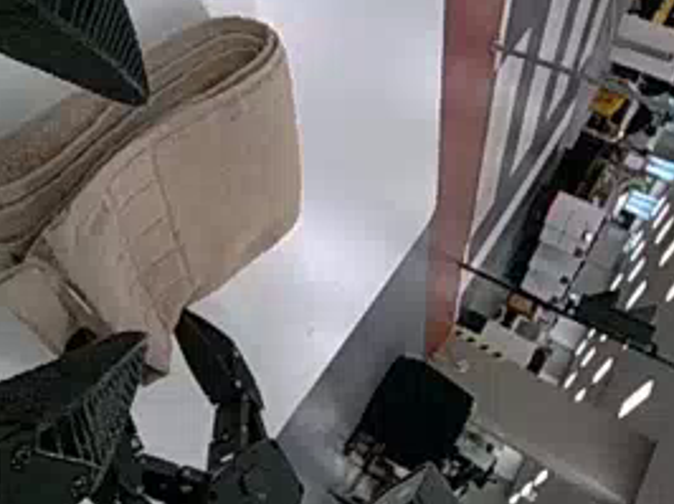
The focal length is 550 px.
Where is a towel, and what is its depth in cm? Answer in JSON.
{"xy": [120, 201], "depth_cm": 28.7}
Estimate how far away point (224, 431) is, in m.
0.38
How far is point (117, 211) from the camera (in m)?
0.29
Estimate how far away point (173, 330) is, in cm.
38.2
